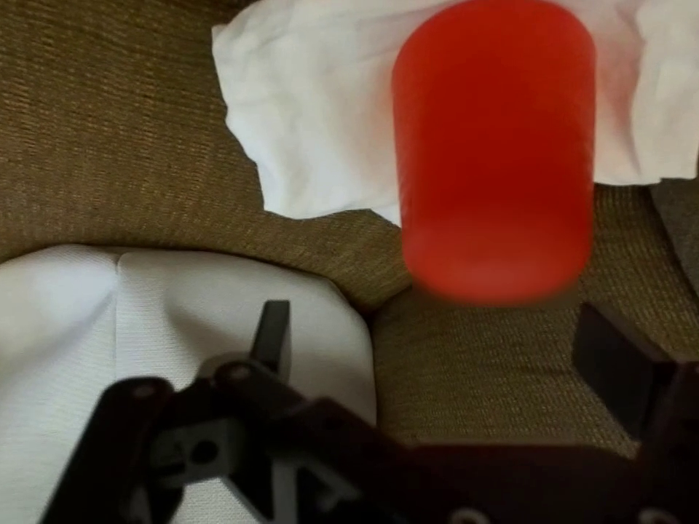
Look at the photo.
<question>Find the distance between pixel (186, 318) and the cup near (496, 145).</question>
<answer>Estimated: 246 mm.</answer>
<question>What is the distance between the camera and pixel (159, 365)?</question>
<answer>Close to 322 mm.</answer>
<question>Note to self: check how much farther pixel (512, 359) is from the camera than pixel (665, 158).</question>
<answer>by 158 mm</answer>
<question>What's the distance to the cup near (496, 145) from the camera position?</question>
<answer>Maybe 159 mm.</answer>
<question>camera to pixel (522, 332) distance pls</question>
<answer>Depth: 368 mm.</answer>
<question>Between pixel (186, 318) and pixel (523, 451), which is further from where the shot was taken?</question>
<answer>It's pixel (186, 318).</answer>
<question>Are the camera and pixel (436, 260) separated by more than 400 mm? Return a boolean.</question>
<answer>false</answer>
